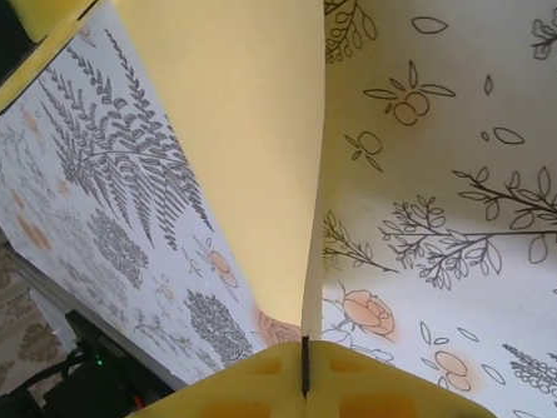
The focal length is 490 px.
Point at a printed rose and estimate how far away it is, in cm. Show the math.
Pixel: (363, 307)
Opposite edges: (349, 293), (389, 334)
Size in pixels = √((389 − 349)² + (334 − 293)²) = 57 px
Real size ≈ 1.6 cm
Depth = focal length × real size / size in pixels = 490 × 1.6 / 57 = 13.8 cm
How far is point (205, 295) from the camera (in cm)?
22.3
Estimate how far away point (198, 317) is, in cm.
24.7
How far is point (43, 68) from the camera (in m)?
0.143
